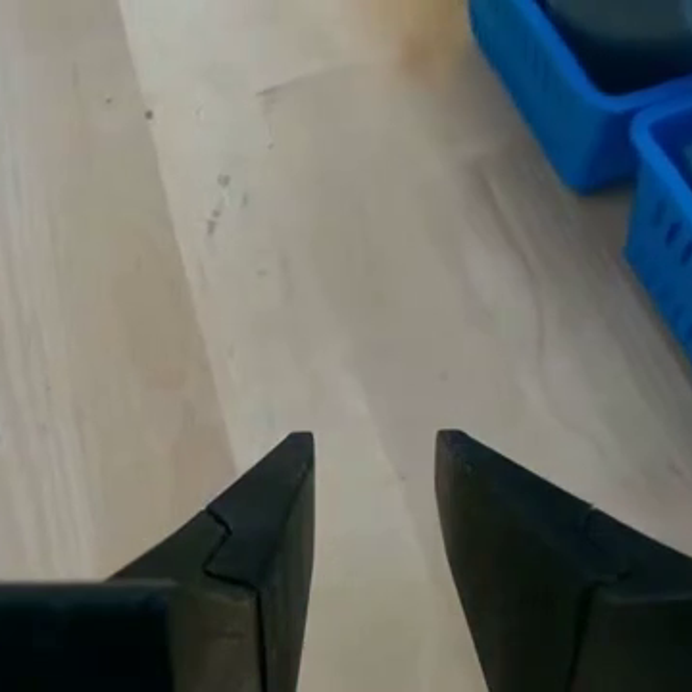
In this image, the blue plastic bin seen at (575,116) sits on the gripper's right.
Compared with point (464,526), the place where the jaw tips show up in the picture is higher.
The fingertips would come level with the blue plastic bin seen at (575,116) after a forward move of 0.097 m.
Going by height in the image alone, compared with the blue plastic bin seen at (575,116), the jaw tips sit lower.
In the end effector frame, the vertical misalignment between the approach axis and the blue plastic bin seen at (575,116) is 0.056 m up.
